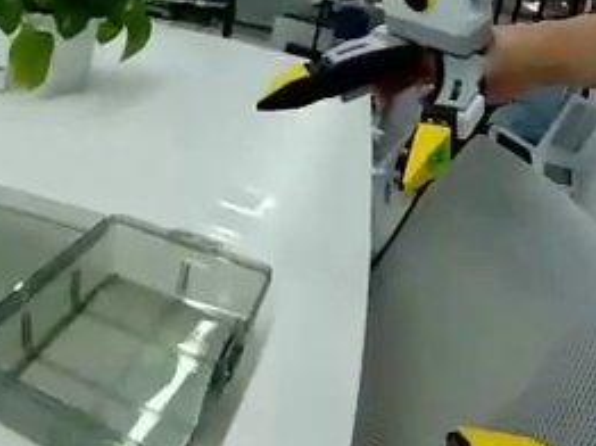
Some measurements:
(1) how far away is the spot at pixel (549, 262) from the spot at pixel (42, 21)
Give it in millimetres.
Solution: Somewhere around 673 millimetres.
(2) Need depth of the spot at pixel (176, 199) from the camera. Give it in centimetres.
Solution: I'd estimate 46 centimetres.
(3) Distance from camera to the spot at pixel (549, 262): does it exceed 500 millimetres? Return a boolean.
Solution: false
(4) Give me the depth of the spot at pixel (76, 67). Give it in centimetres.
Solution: 67 centimetres or so.
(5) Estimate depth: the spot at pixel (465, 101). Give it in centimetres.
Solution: That's 31 centimetres.
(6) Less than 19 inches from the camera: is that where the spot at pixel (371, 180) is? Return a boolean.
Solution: false
